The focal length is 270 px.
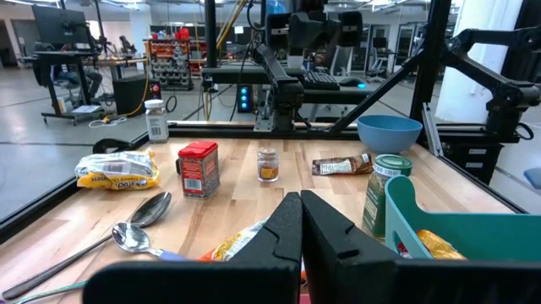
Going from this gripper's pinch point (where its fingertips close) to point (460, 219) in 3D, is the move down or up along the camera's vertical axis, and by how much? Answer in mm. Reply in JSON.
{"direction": "down", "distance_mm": 49}

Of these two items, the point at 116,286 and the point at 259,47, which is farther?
the point at 259,47

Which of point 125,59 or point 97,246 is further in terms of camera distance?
point 125,59

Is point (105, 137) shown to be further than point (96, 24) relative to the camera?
No

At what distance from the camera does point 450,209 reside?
0.432 m

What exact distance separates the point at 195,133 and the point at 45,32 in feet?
13.391

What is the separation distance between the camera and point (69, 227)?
1.251 feet

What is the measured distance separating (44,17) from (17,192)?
250.5 cm

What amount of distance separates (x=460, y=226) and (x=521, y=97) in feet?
2.050

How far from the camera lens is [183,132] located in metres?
0.768

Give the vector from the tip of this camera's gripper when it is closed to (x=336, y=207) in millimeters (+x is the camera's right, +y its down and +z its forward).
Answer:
(92, 65, 328)

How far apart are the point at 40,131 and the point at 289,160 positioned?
4477 mm

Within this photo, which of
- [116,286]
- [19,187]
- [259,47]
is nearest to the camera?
[116,286]

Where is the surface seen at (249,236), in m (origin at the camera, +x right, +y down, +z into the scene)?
(-0.026, 0.090, 0.303)

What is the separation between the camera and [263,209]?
1.422ft

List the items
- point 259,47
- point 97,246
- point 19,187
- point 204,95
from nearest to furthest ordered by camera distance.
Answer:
point 97,246 < point 259,47 < point 204,95 < point 19,187

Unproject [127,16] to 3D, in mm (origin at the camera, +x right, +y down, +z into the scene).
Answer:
(-2302, -2190, 4282)

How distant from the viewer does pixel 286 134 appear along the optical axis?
759 mm

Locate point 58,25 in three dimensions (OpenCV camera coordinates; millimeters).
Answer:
(-2807, -1695, 3549)

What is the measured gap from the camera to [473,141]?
2.467ft

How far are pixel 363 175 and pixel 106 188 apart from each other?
483 mm

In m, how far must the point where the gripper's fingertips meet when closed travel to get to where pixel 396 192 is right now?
0.190

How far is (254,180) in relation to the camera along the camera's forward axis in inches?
20.69

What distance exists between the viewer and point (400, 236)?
212 millimetres

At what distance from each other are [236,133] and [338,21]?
1.289ft

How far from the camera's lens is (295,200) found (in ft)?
0.311

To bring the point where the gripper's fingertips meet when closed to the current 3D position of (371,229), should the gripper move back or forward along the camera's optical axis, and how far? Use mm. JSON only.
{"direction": "forward", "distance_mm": 253}
